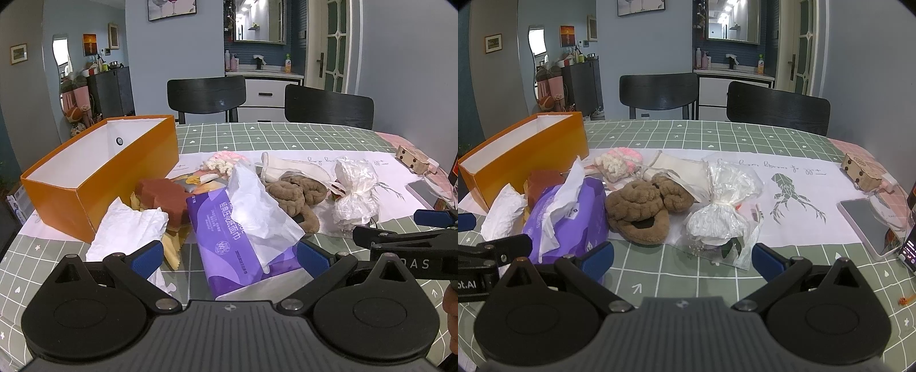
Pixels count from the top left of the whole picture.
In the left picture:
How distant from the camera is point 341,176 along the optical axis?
32.7 centimetres

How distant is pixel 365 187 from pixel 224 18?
2.162 metres

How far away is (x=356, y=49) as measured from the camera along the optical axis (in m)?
0.927

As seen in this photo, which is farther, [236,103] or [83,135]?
[236,103]

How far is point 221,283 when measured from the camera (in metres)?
0.192

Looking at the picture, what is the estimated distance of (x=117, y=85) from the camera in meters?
2.819

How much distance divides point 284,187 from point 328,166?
0.792 feet

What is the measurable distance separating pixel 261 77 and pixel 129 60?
129.2cm

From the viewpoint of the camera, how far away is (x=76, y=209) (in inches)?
9.76

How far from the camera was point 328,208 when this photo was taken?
1.229 feet

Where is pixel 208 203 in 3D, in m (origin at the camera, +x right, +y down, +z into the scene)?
(-0.028, 0.016, 0.268)

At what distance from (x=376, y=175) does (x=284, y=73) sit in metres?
2.081

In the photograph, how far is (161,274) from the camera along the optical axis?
26.6cm

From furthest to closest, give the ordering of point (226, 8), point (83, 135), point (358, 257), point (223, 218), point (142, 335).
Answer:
point (226, 8), point (83, 135), point (358, 257), point (223, 218), point (142, 335)

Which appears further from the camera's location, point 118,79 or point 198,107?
point 118,79

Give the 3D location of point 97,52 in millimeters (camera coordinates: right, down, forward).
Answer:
(-2139, -2212, 2417)

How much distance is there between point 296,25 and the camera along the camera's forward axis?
1738 mm
